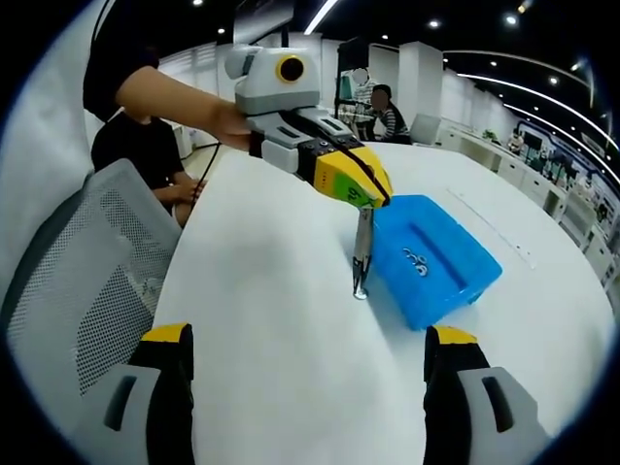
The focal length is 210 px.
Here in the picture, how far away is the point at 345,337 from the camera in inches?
6.46

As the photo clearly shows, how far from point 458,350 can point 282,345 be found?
13.9cm

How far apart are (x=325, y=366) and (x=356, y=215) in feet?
0.77

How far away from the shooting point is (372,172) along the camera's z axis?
0.422 feet

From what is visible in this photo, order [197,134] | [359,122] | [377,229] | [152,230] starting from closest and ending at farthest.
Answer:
[377,229] < [152,230] < [359,122] < [197,134]

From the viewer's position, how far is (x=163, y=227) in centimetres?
26.3

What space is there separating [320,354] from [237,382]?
75 mm

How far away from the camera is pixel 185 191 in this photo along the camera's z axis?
0.56 meters

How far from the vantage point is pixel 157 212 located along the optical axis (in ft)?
0.83

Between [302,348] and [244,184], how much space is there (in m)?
0.36

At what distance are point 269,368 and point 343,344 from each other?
0.220 ft

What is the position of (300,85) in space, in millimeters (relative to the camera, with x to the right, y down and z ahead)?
(-9, -135, 154)

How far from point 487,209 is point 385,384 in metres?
0.48

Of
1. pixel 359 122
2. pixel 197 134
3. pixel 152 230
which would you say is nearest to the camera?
pixel 152 230

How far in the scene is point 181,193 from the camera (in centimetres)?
55.0

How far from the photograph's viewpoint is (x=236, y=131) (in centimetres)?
18.6

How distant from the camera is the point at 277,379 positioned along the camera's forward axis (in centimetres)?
13.3

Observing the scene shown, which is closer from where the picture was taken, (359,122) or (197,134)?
(359,122)

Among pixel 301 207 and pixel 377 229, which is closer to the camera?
pixel 377 229

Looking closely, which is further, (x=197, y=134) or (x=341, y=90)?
(x=197, y=134)

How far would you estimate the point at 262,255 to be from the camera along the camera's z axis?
0.25 m

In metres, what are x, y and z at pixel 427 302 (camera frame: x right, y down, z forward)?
(0.095, 0.057, 0.140)

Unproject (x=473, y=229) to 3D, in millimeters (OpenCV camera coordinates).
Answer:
(306, -7, 295)
